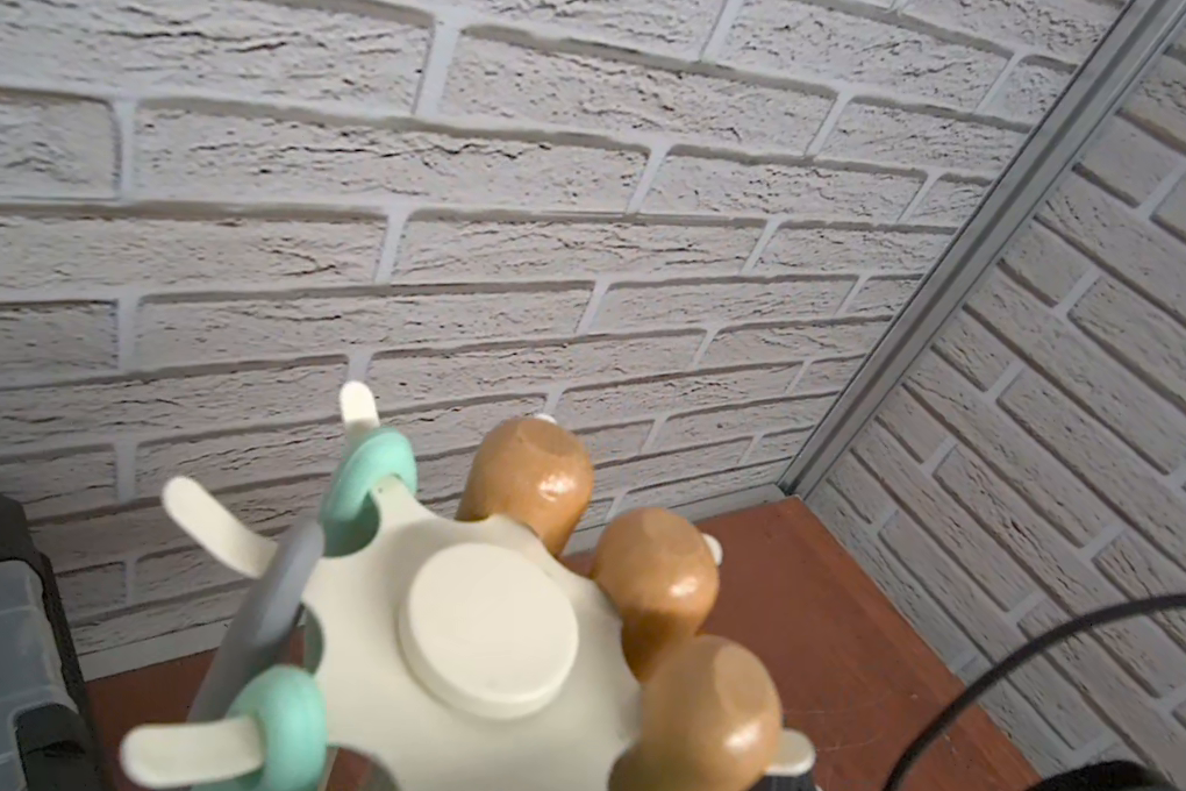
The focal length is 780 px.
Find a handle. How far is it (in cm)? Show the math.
Position in the image: (516, 451)
Edges: (473, 458), (589, 501)
Apparent size = √((589 − 473)² + (501 − 458)²) = 124 px
Actual size ≈ 2.2 cm
Distance from the camera = focal length × actual size / apparent size = 780 × 2.2 / 124 = 13.8 cm
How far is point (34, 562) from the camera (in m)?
0.354
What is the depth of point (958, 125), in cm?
59.6
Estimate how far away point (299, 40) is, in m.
0.332
